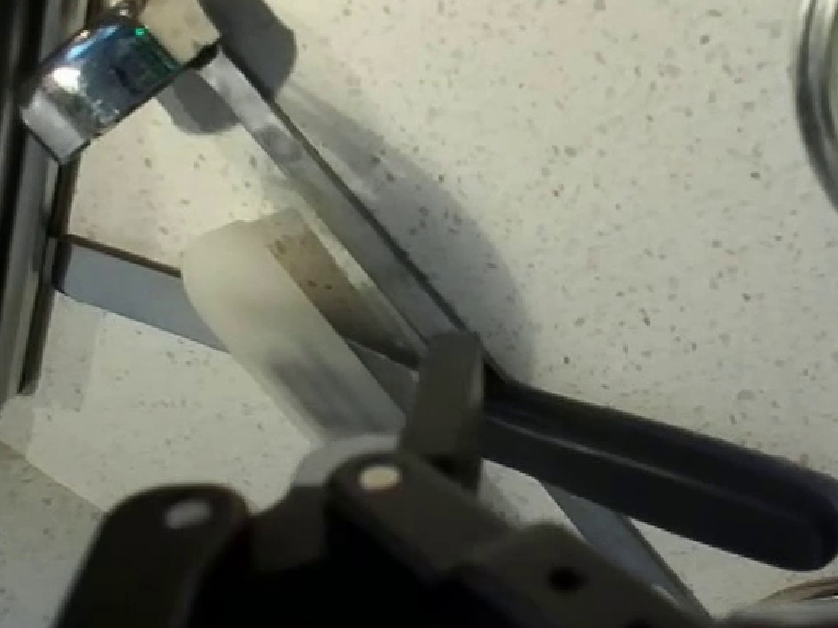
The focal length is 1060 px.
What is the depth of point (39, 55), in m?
0.299
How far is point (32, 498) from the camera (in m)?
0.463
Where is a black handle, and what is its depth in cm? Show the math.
Pixel: (711, 490)
Endpoints: (644, 521), (675, 428)
Apparent size = sqrt((675 - 644)^2 + (521 - 428)^2) = 98 px
Real size ≈ 3.0 cm
Distance = focal length * real size / apparent size = 1060 * 3.0 / 98 = 32.4 cm
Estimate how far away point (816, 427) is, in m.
0.308
